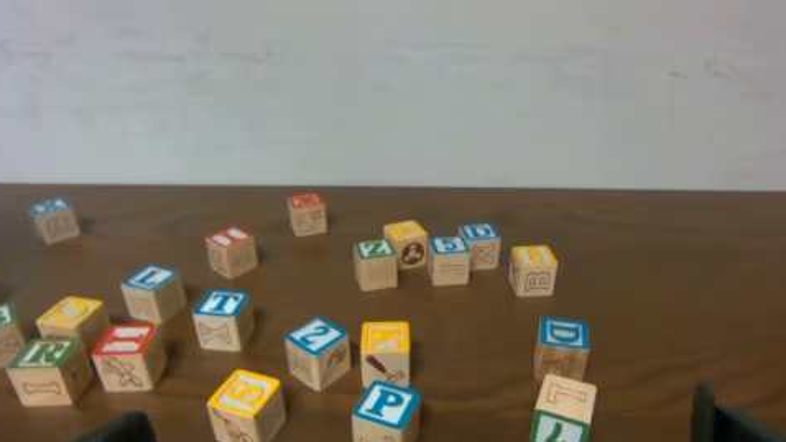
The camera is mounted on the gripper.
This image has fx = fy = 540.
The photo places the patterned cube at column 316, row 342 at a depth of 0.334 m.
